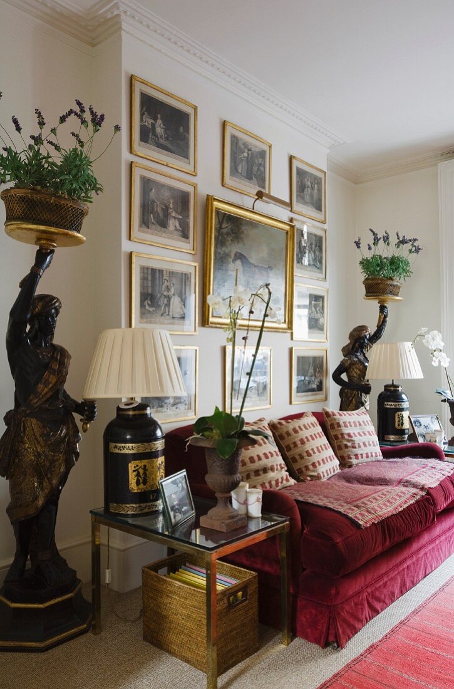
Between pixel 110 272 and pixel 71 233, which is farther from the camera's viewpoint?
pixel 110 272

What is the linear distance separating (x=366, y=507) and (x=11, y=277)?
2241 mm

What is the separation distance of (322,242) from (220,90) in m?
1.64

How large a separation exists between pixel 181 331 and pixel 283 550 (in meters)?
1.52

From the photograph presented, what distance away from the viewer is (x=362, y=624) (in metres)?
2.68

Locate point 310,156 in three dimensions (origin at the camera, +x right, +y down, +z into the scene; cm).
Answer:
(74, -165, 481)

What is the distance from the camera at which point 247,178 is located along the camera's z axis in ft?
13.4

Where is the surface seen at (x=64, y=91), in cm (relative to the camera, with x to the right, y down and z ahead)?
(-96, -150, 324)

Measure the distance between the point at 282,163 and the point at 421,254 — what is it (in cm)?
187

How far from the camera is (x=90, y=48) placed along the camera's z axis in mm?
3385

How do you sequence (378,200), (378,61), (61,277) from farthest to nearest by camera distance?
(378,200) → (378,61) → (61,277)

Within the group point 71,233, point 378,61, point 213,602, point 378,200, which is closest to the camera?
point 213,602

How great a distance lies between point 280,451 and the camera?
3604 mm

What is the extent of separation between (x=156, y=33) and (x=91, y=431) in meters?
2.46

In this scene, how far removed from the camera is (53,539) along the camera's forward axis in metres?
2.60

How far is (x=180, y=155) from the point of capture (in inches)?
139

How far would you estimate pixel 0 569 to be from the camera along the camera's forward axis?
2.87 meters

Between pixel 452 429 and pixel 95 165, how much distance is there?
12.9 feet

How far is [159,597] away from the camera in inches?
98.3

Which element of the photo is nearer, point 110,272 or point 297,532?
point 297,532

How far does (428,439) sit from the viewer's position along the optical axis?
447 centimetres

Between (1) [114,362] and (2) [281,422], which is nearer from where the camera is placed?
(1) [114,362]

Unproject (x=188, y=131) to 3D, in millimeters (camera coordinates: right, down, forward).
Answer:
(-256, -1404, 3604)
